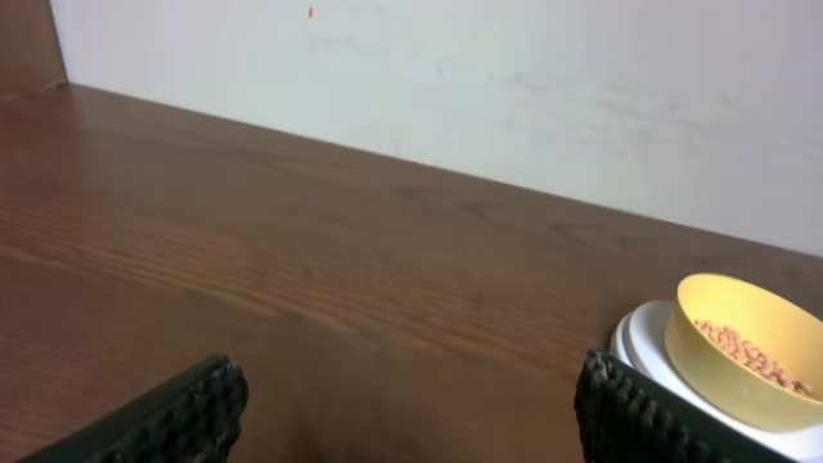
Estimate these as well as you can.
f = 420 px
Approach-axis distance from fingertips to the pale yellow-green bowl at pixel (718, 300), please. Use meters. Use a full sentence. Along where the gripper points, the separation between its tips and the pale yellow-green bowl at pixel (718, 300) is 0.210 m.
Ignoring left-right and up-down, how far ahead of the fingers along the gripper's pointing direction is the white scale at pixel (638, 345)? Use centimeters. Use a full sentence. In the pointing direction, the distance still to close between the jaws and the white scale at pixel (638, 345) is 17.8 cm.
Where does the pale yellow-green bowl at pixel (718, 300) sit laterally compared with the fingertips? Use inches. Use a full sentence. The sideways correction needed to align the end effector with the pale yellow-green bowl at pixel (718, 300) is 9.8 in to the right.
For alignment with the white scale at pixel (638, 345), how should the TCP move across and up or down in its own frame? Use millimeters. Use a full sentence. In the gripper's frame, pointing the fingers straight at the white scale at pixel (638, 345) calls for a shift of 172 mm to the right and 146 mm down.
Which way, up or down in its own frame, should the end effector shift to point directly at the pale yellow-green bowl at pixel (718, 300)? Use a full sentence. In the end effector's frame, the vertical direction toward the pale yellow-green bowl at pixel (718, 300) is down.
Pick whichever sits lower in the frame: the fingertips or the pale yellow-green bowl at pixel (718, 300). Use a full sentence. In the frame, the fingertips appear lower than the pale yellow-green bowl at pixel (718, 300).
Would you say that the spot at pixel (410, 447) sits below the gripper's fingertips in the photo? Yes.
